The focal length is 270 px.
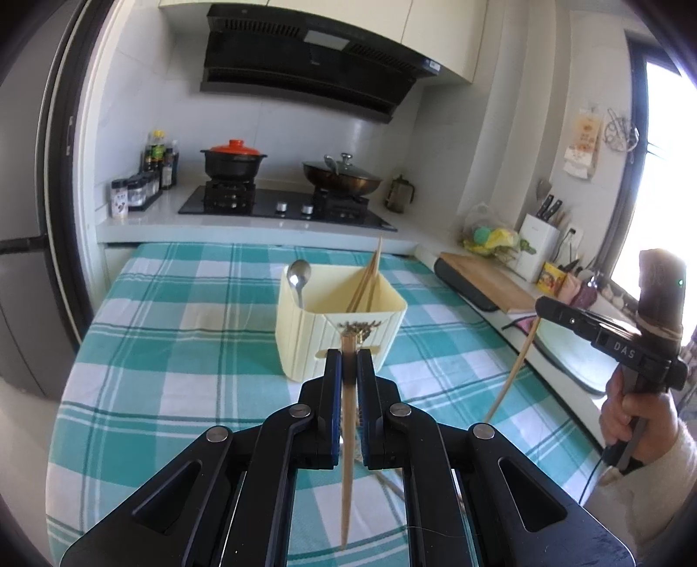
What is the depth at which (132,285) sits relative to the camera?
1.407 ft

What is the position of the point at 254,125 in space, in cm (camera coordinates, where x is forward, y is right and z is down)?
(99.0, -41.0, -72.7)

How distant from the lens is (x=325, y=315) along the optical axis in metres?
0.31

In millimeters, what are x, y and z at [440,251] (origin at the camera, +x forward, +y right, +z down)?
(876, 322, -126)

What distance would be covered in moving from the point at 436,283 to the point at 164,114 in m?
1.29

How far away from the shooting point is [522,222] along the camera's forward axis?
3.063 feet

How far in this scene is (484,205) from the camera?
3.247 ft

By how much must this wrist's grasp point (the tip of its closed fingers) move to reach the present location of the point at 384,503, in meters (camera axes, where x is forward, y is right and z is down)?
(0.097, 0.043, 0.205)

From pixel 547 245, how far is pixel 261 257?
3.324 feet

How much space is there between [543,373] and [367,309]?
1.417 feet

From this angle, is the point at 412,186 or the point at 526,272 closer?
the point at 526,272

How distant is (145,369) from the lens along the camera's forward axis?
291 mm

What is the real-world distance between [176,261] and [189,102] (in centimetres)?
83.6

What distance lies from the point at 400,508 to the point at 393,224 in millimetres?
982

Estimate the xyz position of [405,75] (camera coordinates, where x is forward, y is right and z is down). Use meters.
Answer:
(0.877, 0.258, -0.923)

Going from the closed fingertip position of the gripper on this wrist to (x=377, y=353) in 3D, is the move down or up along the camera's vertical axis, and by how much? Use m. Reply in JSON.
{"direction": "down", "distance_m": 0.059}

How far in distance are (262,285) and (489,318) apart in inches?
21.98

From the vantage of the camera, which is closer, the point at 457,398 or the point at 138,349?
the point at 138,349

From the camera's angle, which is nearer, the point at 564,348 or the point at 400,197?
the point at 564,348

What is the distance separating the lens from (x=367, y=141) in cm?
121.2

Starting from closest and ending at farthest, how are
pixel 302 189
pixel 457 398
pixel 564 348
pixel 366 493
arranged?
pixel 366 493 < pixel 457 398 < pixel 564 348 < pixel 302 189

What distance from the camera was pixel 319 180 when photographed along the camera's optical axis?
0.91 metres

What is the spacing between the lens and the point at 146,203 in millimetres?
663

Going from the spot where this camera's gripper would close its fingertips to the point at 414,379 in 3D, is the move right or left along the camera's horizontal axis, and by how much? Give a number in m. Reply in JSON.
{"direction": "right", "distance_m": 0.115}

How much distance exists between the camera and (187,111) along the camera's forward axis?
2.727 feet

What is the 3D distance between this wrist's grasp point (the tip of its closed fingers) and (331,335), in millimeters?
201

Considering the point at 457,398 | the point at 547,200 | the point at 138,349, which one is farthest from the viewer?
the point at 547,200
